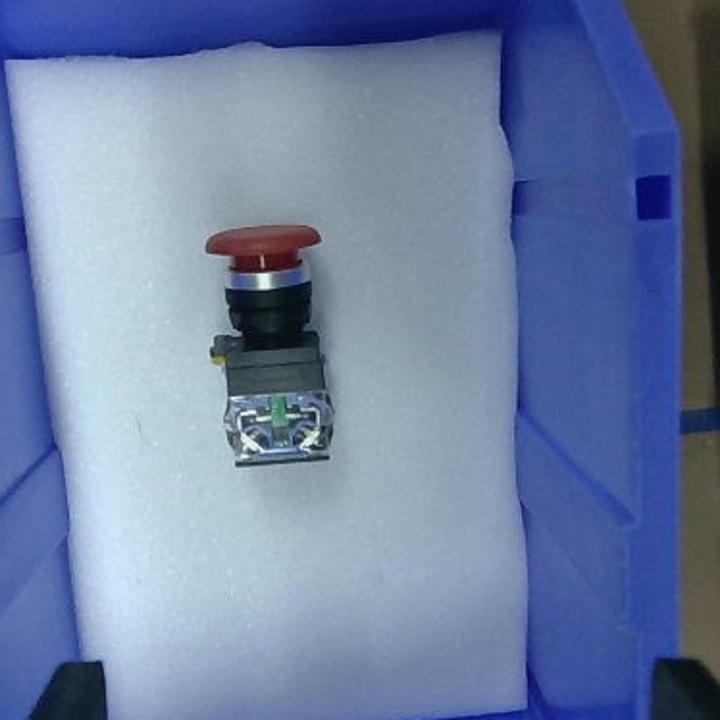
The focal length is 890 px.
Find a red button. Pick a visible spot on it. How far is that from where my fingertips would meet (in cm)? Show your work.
Where the fingertips would meet: pixel (386, 678), depth ≈ 16.0 cm
Red button: pixel (258, 247), depth ≈ 28.9 cm
Ahead = object depth − fingertip depth = 28.9 − 16.0 = 12.9 cm
Right of the fingertips ≈ -3.1 cm
Down from the fingertips ≈ -9.3 cm
Total distance = √(ahead² + right² + down²) = √(12.9² + (-3.1)² + (-9.3)²) = 16.2 cm
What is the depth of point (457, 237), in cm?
32.7
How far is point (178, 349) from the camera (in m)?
0.333
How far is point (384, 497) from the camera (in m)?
0.344
